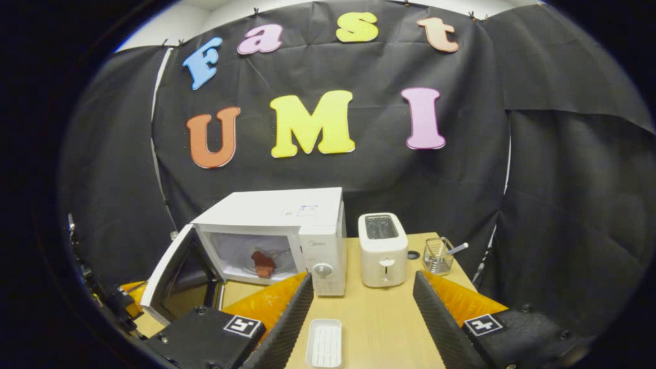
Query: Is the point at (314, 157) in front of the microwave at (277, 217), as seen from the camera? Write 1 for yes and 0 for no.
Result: 0
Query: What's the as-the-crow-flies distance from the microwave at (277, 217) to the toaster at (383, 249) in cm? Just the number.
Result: 27.1
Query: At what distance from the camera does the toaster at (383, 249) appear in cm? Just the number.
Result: 45.2
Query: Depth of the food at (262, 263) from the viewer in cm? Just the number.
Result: 56.5
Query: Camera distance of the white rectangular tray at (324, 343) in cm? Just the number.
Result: 30.4
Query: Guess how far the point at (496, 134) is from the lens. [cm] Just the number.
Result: 67.8
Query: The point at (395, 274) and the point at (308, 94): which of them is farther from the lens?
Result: point at (308, 94)
